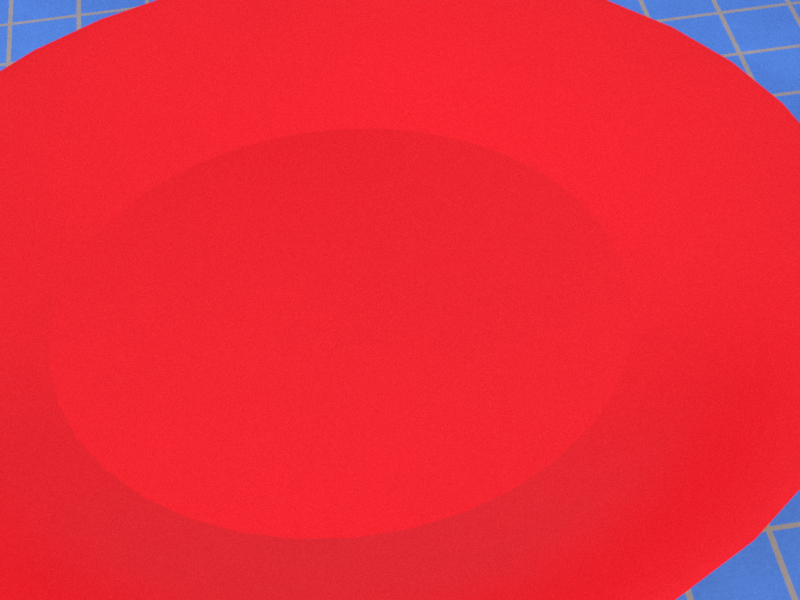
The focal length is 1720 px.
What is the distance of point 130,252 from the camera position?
0.401 metres

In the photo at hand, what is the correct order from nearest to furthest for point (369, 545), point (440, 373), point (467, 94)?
1. point (369, 545)
2. point (440, 373)
3. point (467, 94)

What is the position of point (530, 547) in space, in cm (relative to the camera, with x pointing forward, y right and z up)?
(32.3, 2.5, -4.7)

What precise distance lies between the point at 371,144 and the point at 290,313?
0.062 metres

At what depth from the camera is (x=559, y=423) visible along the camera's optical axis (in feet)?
1.163

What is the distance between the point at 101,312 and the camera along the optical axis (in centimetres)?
38.7

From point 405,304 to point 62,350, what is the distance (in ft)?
0.251

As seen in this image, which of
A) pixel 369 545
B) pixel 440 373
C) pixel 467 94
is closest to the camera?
pixel 369 545

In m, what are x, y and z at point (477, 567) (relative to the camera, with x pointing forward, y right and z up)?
(0.321, 0.014, -0.050)

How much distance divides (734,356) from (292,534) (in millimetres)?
98

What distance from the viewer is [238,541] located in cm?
33.6

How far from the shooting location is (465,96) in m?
0.430

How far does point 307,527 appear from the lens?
1.111 feet

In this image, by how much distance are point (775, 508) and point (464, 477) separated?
6.4cm

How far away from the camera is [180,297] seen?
389 millimetres

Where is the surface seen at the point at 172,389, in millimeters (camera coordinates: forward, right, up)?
(368, -49, -19)

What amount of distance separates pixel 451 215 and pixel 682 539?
117 mm

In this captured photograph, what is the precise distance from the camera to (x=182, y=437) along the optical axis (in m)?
0.358

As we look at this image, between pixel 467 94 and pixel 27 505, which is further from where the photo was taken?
pixel 467 94

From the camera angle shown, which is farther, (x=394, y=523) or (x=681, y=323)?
(x=681, y=323)

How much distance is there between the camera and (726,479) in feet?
1.066

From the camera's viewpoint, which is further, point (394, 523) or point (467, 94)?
point (467, 94)

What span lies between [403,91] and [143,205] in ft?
0.237
